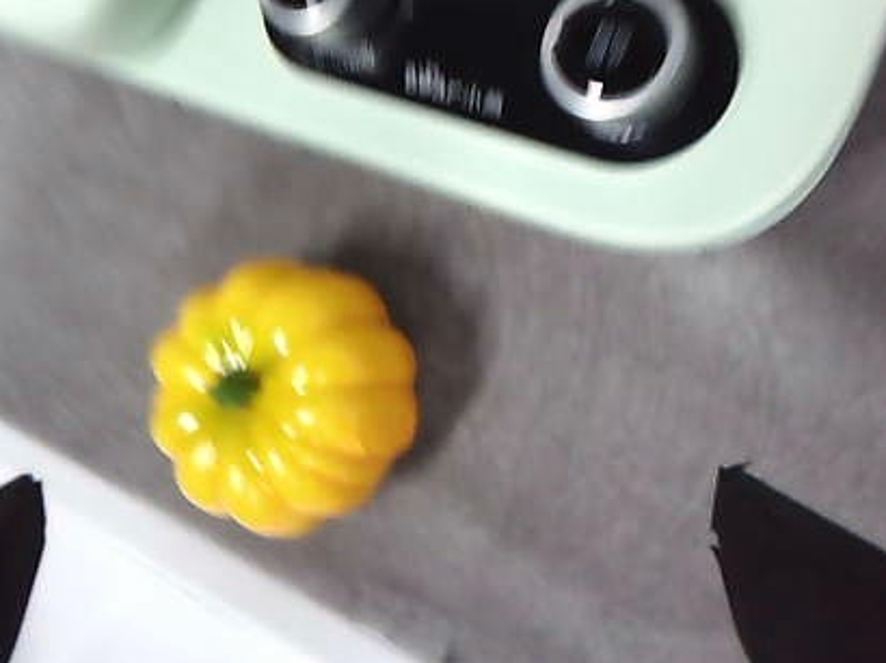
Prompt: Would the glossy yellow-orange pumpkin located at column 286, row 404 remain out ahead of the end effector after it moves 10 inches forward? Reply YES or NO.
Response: NO.

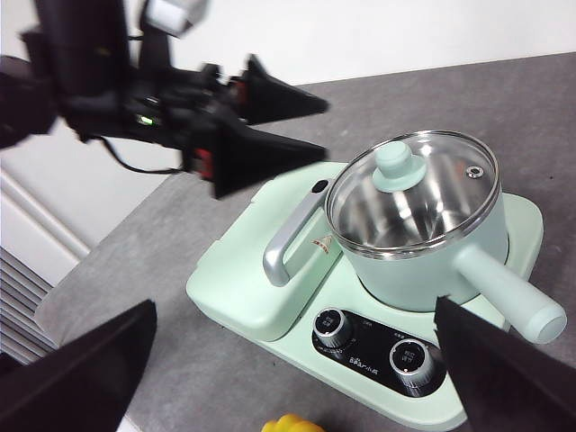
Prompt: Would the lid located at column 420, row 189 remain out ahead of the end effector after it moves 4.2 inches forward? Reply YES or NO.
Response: YES.

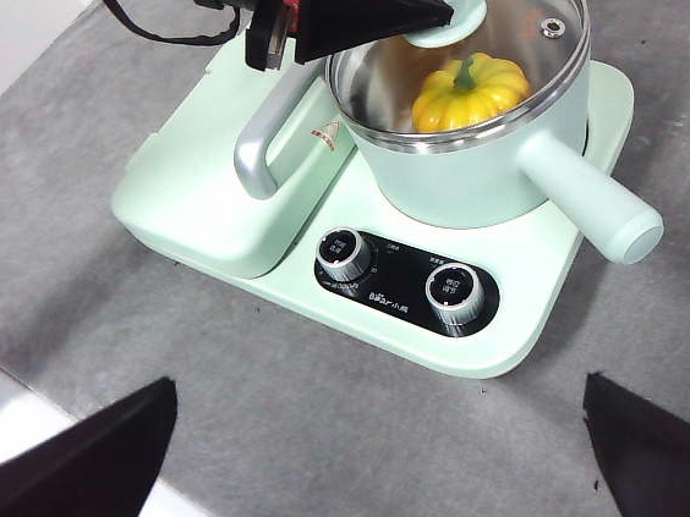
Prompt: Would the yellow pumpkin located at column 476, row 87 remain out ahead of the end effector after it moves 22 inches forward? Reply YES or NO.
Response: NO.

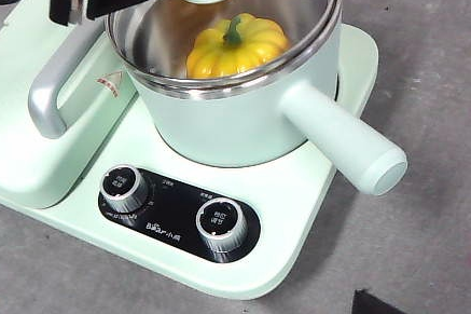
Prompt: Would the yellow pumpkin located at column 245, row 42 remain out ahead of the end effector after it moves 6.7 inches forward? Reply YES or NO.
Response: YES.

